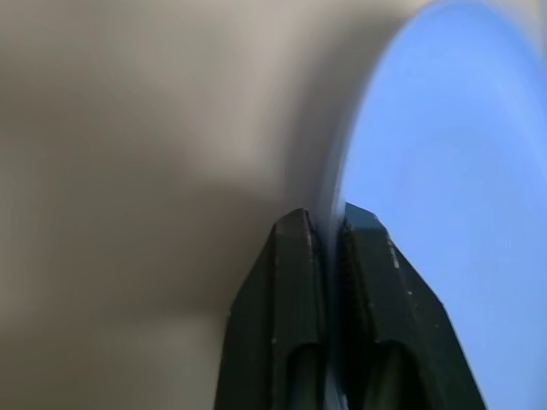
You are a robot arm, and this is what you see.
farther-by point (177, 318) vs point (389, 345): 2.2 centimeters.
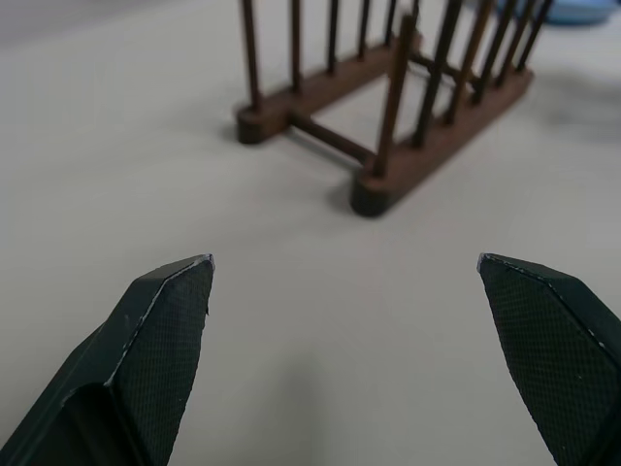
farther-by point (539, 108) vs the wooden dish rack at (387, 126): 10.9 centimeters.
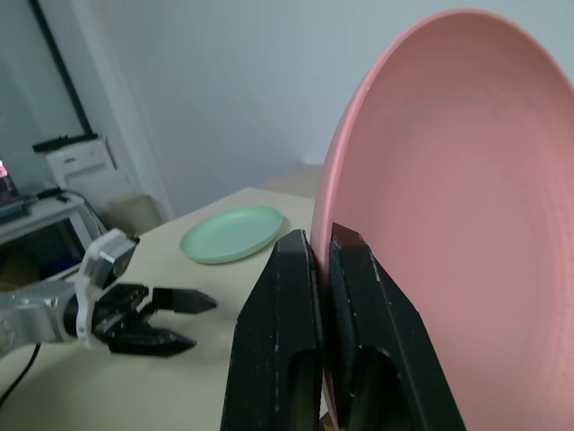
farther-by point (202, 211) vs point (572, 96): 67.1 centimeters.
